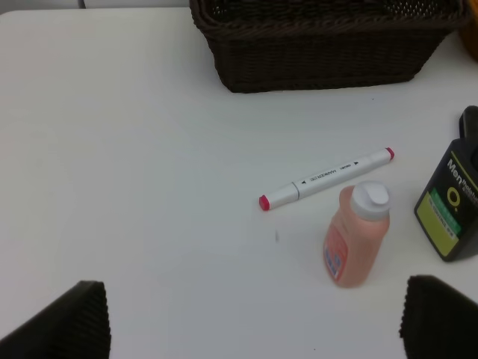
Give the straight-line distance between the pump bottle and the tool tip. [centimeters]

30.6 cm

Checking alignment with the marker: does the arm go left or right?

right

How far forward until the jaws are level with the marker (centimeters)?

30.6 cm

